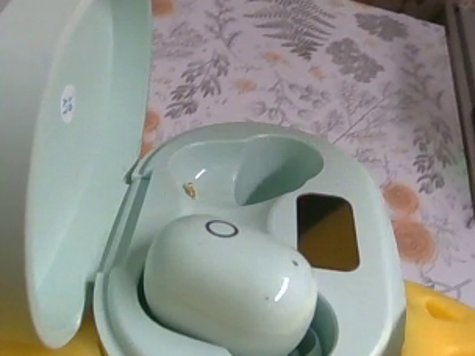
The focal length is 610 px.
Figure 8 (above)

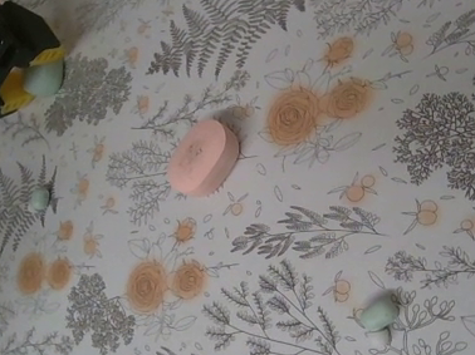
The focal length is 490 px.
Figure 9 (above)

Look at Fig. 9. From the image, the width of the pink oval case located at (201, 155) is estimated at 5.9 cm.
